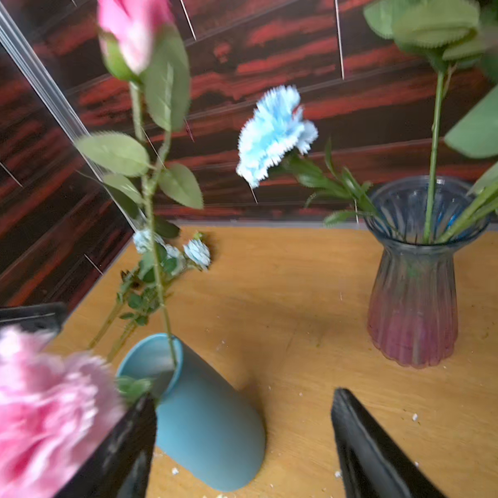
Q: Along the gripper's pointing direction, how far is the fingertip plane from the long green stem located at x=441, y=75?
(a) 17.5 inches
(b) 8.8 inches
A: b
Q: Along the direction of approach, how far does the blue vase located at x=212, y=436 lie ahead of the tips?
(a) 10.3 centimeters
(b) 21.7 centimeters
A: a
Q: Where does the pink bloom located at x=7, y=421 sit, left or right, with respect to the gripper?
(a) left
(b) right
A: a
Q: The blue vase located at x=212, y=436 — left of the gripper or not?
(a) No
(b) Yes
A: b
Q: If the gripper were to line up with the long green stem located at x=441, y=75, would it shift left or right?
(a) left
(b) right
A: b
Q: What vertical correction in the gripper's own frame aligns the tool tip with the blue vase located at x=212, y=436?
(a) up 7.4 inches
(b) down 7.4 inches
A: b
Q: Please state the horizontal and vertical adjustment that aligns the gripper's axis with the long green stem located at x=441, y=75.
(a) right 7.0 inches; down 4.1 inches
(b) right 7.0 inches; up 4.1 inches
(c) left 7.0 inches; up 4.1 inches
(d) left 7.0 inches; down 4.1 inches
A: b
